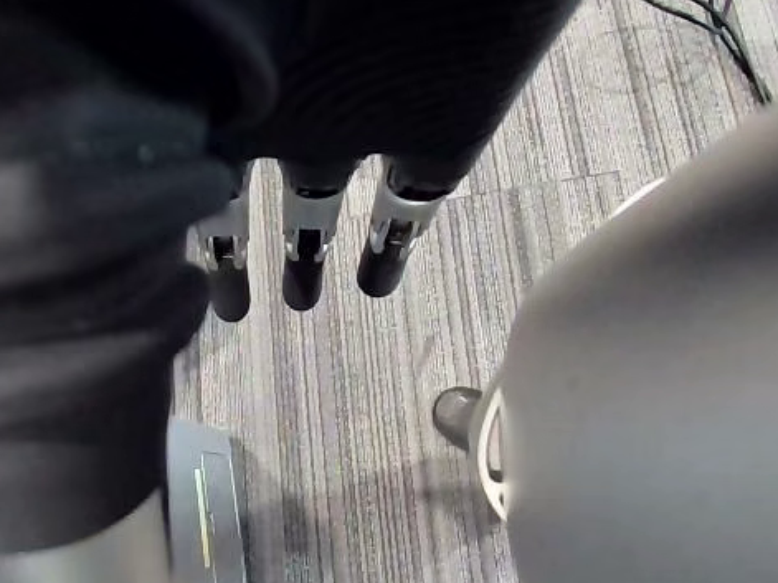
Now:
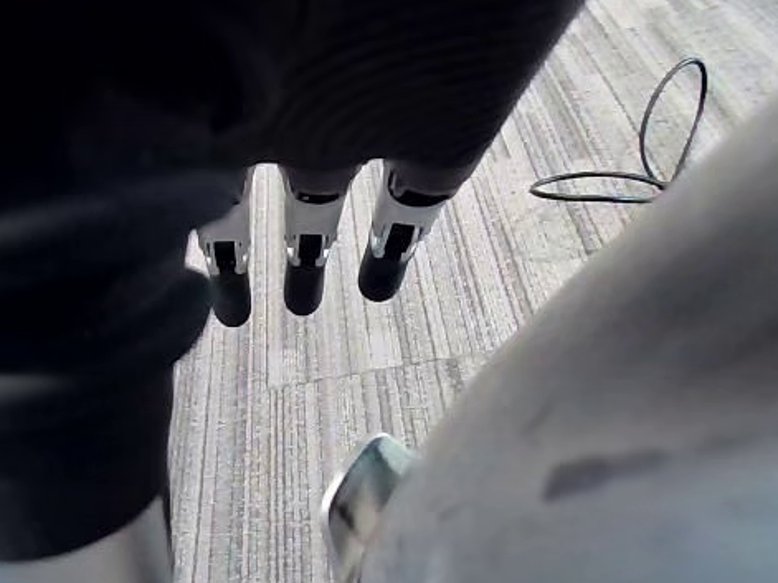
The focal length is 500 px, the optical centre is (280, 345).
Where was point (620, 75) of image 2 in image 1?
out of view
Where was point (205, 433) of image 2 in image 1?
hidden
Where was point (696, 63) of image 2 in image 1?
out of view
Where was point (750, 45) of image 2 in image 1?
out of view
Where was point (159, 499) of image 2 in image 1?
on the gripper
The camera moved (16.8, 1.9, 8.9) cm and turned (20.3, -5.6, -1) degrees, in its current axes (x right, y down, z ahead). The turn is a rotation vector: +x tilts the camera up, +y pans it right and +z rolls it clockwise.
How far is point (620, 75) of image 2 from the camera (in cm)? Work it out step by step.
Match in image 1: out of view, so can't triangulate
Depth ~ 61.9 cm
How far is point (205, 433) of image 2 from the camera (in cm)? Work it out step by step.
Match in image 1: hidden, so can't triangulate
Depth ~ 55.6 cm
